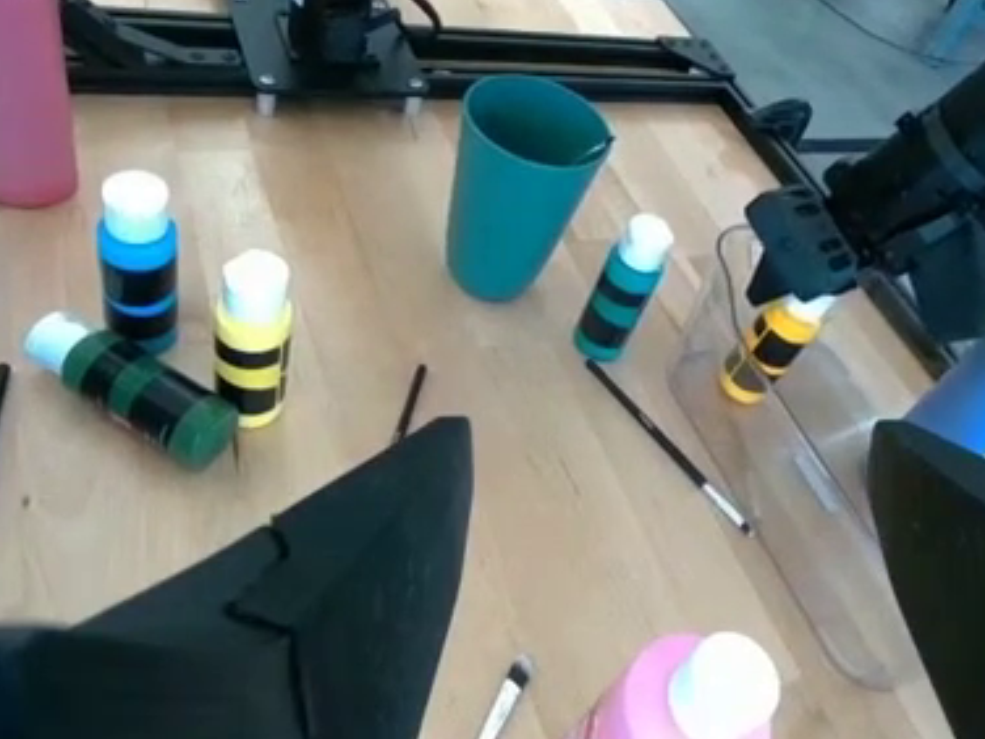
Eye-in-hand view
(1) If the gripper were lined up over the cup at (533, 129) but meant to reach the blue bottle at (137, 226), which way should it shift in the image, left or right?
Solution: left
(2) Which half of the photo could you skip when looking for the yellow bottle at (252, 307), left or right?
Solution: right
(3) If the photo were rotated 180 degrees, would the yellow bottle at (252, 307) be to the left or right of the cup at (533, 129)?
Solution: right
